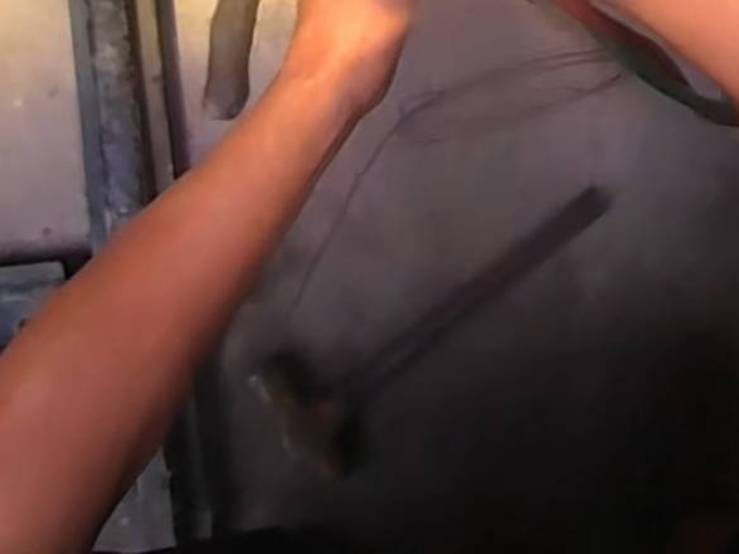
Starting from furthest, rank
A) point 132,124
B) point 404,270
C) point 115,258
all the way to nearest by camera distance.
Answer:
1. point 404,270
2. point 132,124
3. point 115,258

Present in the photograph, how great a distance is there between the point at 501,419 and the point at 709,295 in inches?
8.53

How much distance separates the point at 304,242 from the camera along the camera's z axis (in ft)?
2.46

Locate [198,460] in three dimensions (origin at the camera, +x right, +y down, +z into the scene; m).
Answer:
(-0.140, 0.150, 0.712)

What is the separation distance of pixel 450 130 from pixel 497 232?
10.1 centimetres

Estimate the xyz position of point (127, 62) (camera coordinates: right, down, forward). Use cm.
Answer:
(-19.2, -17.1, 69.3)

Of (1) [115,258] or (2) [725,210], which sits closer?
(1) [115,258]

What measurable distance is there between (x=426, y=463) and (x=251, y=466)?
0.500 ft

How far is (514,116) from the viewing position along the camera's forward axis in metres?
0.78

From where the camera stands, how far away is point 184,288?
35.7cm

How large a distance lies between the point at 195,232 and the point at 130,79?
0.38m

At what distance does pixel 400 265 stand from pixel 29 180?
33.0cm

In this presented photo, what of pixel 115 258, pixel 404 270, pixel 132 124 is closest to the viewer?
pixel 115 258

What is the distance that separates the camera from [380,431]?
0.75m

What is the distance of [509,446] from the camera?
30.18 inches

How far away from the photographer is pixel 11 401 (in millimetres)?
326

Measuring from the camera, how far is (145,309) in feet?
1.14

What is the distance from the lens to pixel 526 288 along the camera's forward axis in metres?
0.78

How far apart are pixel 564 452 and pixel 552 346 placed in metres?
0.09

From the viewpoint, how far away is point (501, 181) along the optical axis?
30.68 inches

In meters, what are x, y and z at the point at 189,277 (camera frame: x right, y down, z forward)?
(-0.074, 0.000, 0.358)
